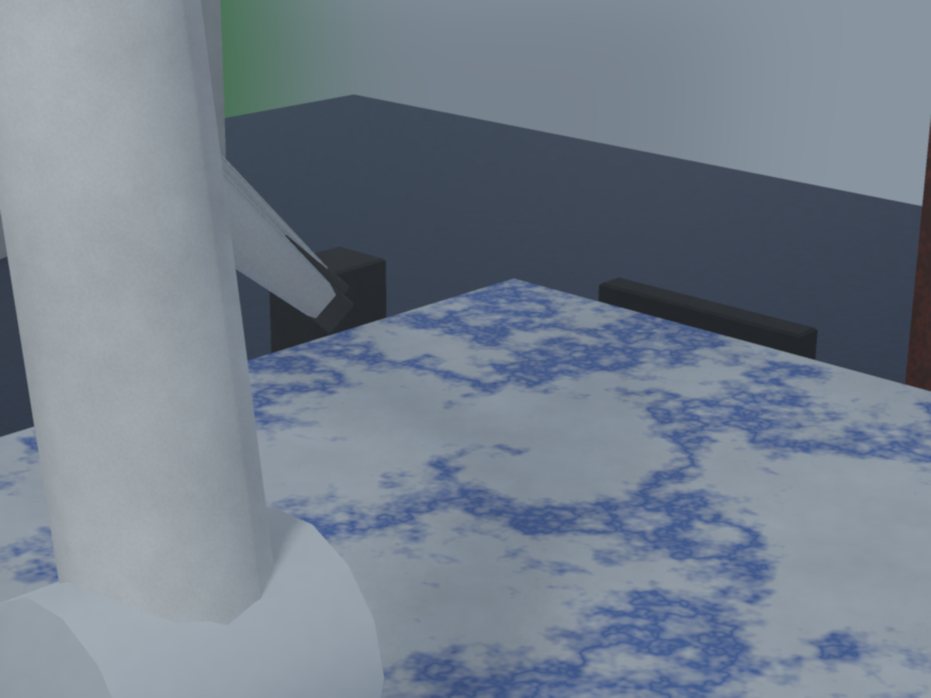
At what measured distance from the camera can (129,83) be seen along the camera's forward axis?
1.575 feet

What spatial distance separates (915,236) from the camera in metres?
4.768

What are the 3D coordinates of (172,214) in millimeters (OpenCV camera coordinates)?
(-82, -38, 491)

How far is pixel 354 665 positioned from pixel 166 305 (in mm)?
130

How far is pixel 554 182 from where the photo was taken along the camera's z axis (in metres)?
5.318

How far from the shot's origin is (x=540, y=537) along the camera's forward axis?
96.8 cm

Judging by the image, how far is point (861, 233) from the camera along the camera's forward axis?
15.726ft

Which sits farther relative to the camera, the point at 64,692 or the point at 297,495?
the point at 297,495

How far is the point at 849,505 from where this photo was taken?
3.322ft

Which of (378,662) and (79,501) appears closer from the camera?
(79,501)

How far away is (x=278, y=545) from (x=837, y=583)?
1.482ft

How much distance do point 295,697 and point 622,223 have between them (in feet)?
14.417

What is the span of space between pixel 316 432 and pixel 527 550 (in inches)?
8.33

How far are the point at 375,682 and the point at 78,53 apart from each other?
21.2cm

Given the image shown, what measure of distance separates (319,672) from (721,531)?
0.482 m

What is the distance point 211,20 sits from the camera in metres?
5.260

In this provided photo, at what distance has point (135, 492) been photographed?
1.647 feet

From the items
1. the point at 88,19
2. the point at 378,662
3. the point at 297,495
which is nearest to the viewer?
the point at 88,19

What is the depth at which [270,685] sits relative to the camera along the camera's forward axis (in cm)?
52.0

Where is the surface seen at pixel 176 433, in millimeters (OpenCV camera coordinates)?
(-82, 24, 502)

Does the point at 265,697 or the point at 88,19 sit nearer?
the point at 88,19

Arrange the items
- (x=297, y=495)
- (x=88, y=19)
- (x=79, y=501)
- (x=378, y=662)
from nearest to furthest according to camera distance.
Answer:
1. (x=88, y=19)
2. (x=79, y=501)
3. (x=378, y=662)
4. (x=297, y=495)

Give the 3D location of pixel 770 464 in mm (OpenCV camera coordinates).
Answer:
(184, 70, 1068)
